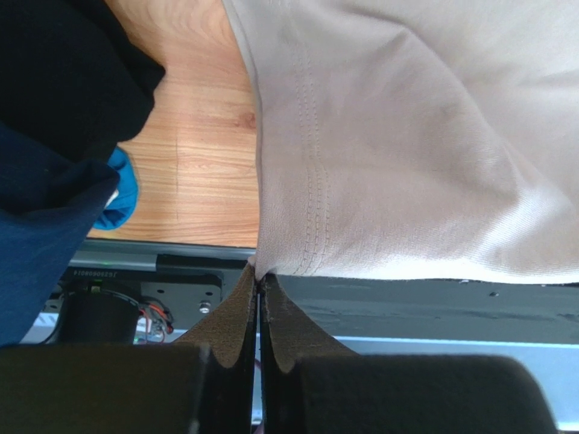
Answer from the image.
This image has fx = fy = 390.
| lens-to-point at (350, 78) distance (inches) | 7 |
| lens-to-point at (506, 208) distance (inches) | 8 |
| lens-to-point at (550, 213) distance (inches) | 8 |
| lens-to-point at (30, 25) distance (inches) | 5 |
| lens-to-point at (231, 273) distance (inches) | 13 |
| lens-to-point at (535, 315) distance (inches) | 16 |
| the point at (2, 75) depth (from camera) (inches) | 5 |
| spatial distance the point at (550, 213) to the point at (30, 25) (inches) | 10 |
